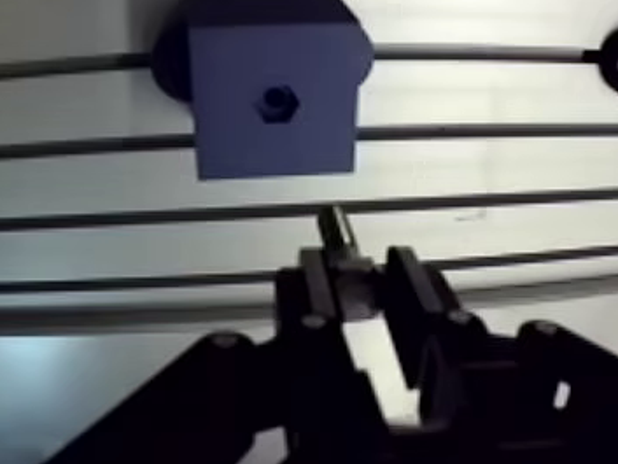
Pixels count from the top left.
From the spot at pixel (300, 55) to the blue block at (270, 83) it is 1.8 centimeters.
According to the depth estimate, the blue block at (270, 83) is 28.9 centimeters from the camera.
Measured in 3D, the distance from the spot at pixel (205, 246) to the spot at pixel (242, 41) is 17.0 centimeters.
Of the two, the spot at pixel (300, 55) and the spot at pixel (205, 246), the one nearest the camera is the spot at pixel (300, 55).
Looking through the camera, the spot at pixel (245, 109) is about 29.4 centimeters away.
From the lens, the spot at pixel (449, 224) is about 43.6 centimeters away.
